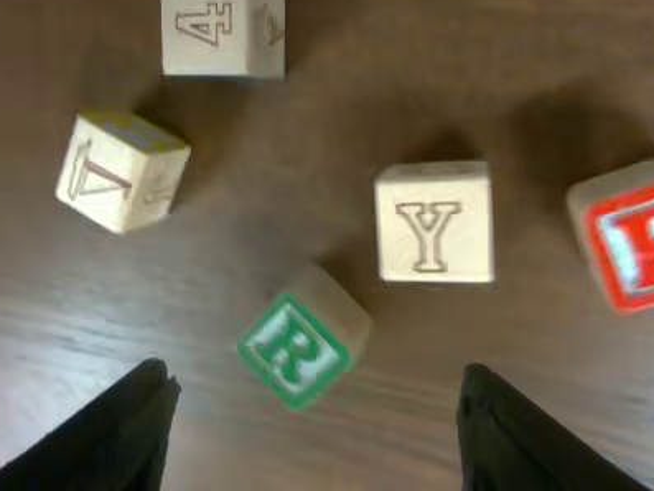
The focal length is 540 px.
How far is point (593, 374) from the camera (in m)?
0.170
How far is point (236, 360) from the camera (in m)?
0.209
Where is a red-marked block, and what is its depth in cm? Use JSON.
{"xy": [651, 221], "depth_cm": 13.0}
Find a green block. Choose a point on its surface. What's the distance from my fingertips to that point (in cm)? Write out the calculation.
Where the fingertips would meet: at (310, 389), depth ≈ 9.5 cm
Green block: at (289, 348), depth ≈ 16.6 cm
Ahead = object depth - fingertip depth = 16.6 - 9.5 = 7.1 cm
Right of the fingertips ≈ -0.7 cm
Down from the fingertips ≈ 1.3 cm
Distance = √(ahead² + right² + down²) = √(7.1² + (-0.7)² + 1.3²) = 7.3 cm
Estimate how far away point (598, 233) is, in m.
0.134
